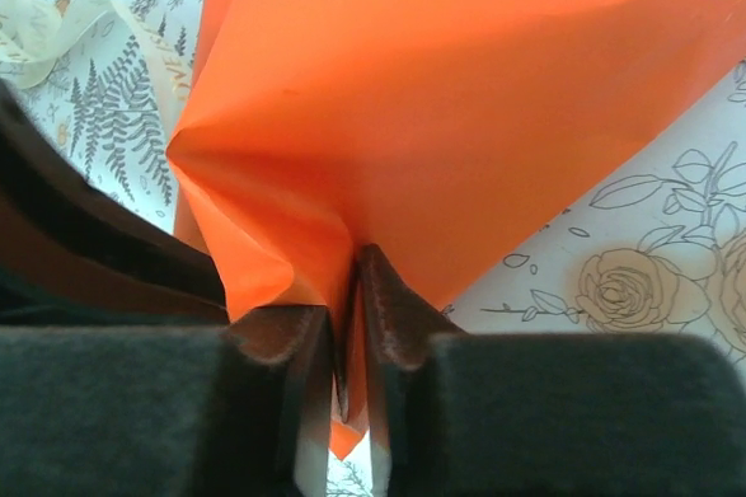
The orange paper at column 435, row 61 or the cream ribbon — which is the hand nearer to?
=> The orange paper is the closer one.
